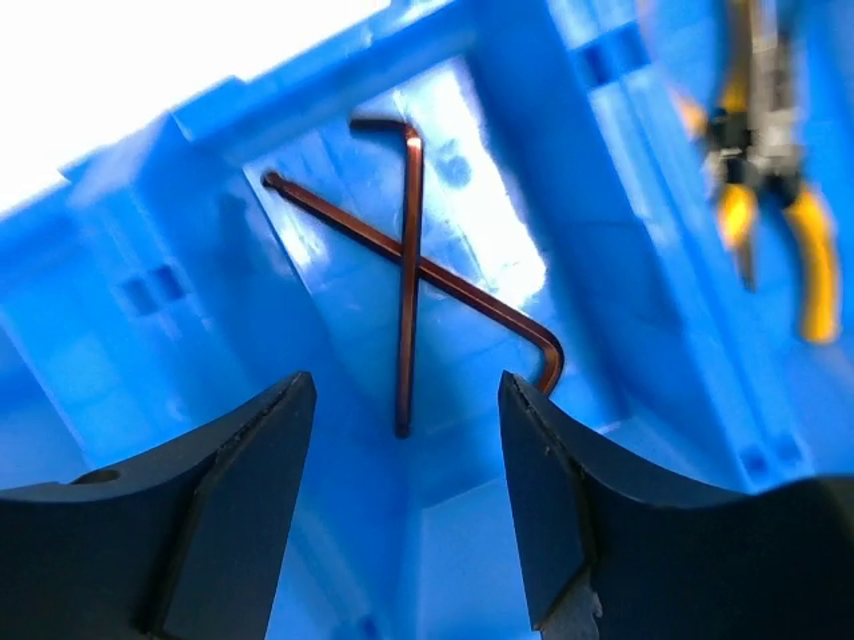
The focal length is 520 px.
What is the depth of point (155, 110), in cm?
25.3
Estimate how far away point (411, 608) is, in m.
0.208
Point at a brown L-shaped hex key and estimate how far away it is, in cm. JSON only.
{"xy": [407, 254], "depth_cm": 25.6}
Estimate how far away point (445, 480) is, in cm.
28.6
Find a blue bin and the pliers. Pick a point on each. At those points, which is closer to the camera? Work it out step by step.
Blue bin: pixel (167, 287), depth ~ 15.9 cm
Pliers: pixel (754, 156), depth ~ 23.1 cm
Compare the depths: 15.9 < 23.1
Answer: blue bin
